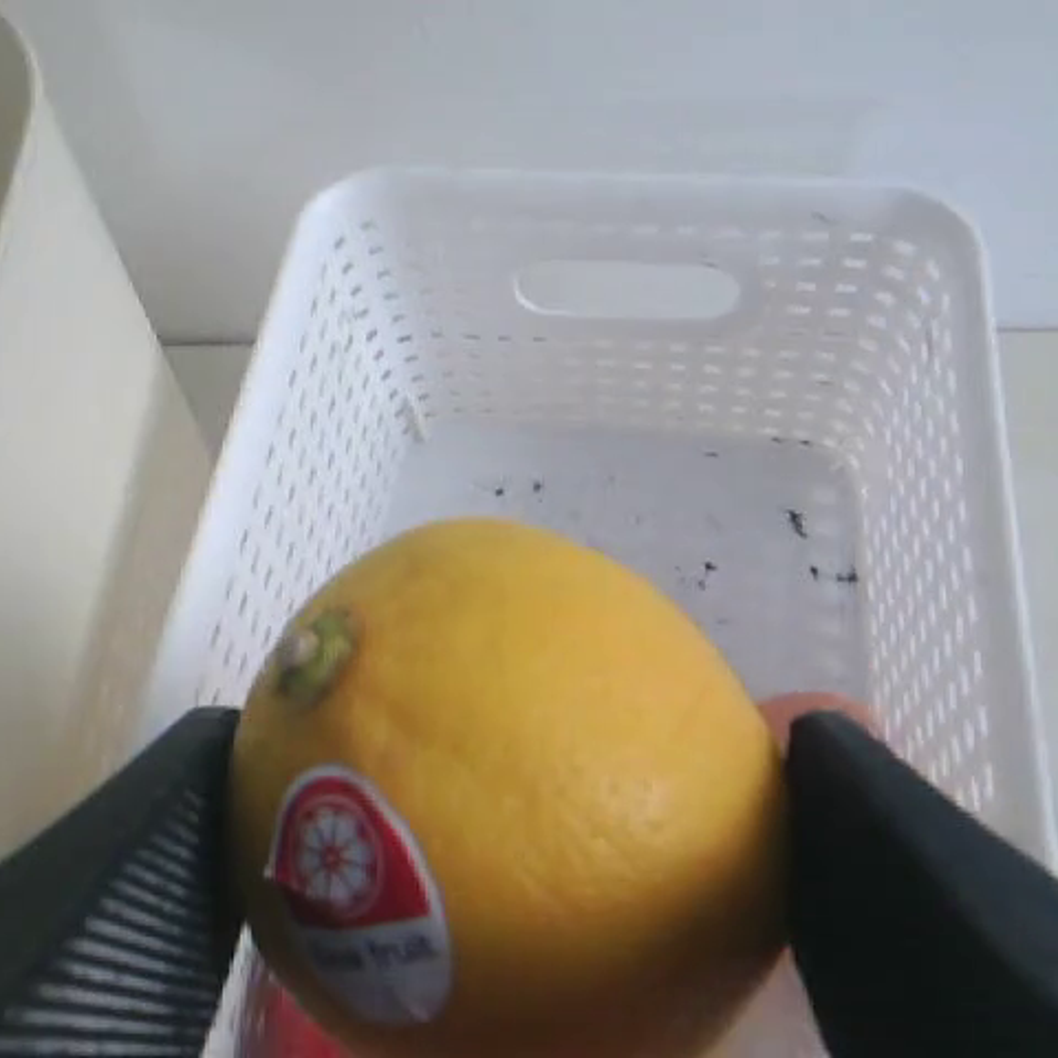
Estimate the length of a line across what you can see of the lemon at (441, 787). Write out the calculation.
Actual size ~ 5.3 cm
Opposite edges: (232, 787), (783, 787)
Size in the image = 783 - 232 = 551 px
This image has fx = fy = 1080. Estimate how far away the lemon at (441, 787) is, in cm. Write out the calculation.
Depth = focal length * actual size / size in the image = 1080 * 5.3 / 551 = 10.4 cm
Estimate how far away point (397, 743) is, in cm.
9.2
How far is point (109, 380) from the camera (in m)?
0.219
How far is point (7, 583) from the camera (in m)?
0.172
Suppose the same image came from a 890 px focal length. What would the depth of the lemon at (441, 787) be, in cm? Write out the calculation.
Depth = focal length * actual size / size in the image = 890 * 5.3 / 551 = 8.6 cm
